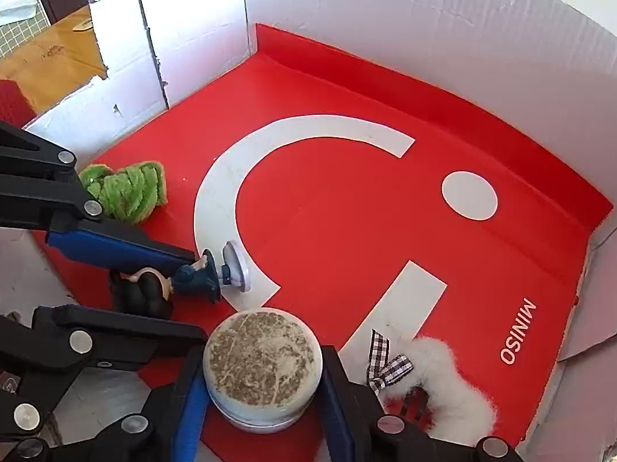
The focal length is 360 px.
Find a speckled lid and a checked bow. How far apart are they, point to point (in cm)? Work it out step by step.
Speckled lid: at (262, 365), depth ≈ 9.5 cm
Checked bow: at (441, 389), depth ≈ 10.2 cm
Difference across the image ≈ 6.1 cm
Depth difference = 10.2 - 9.5 = 0.7 cm
Distance = √(difference across the image² + depth difference²) = √(6.1² + 0.7²) = 6.1 cm
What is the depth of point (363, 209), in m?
0.161
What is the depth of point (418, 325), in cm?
13.0
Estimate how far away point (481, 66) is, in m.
0.134
